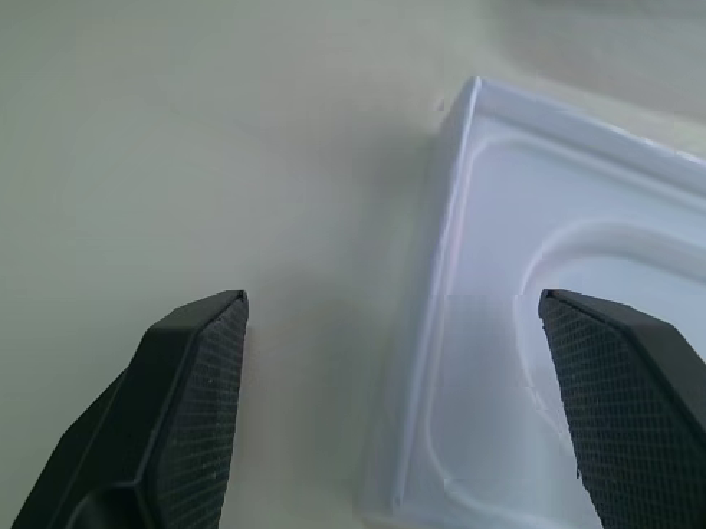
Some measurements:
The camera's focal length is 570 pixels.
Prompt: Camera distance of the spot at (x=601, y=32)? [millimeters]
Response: 177

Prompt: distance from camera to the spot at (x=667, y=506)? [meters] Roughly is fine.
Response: 0.06

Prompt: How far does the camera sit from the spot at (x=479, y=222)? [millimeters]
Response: 130

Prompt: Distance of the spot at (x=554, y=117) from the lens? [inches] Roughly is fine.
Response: 5

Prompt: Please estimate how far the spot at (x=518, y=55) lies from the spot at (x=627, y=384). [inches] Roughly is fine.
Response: 5

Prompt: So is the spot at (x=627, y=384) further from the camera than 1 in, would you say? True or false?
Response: true

